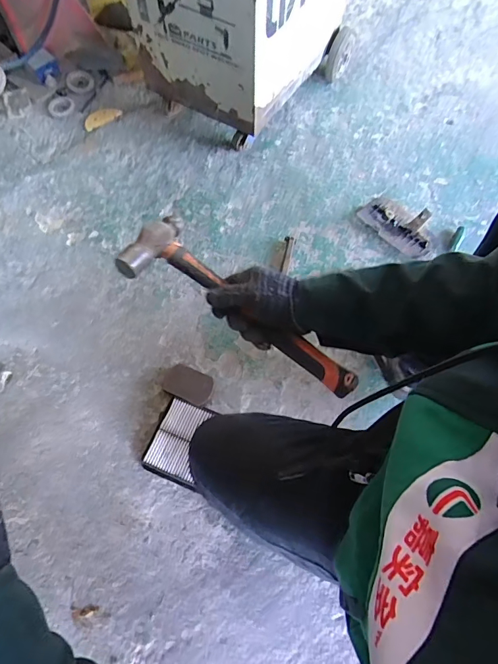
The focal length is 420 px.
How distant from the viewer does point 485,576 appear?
0.191 m

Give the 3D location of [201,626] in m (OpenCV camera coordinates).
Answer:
(-0.087, 0.539, 0.765)

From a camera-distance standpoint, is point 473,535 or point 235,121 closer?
point 473,535

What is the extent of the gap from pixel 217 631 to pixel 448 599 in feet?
2.382

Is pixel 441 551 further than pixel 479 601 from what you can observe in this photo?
Yes

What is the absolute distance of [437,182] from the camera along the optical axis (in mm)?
1181

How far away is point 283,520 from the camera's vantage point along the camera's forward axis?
594 mm

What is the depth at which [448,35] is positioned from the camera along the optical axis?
4.695 ft

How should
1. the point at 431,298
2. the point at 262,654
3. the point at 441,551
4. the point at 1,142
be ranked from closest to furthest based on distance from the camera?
1. the point at 441,551
2. the point at 431,298
3. the point at 262,654
4. the point at 1,142

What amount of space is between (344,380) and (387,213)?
0.740 m

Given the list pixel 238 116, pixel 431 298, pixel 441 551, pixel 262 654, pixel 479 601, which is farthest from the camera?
pixel 238 116

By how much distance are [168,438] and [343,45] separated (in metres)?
1.214

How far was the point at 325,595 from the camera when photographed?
788mm

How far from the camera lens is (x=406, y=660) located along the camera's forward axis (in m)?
0.185

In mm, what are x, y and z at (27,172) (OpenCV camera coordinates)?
(-628, -450, 1185)

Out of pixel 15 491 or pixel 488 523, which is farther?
pixel 15 491

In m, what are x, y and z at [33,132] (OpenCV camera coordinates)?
(-0.648, -0.599, 1.257)

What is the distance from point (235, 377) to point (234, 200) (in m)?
0.496

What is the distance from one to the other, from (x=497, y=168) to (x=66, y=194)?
1220 mm

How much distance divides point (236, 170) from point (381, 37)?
2.487ft

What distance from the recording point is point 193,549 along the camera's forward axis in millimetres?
813

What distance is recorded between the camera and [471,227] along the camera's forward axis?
3.614 ft

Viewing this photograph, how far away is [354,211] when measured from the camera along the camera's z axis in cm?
112.4
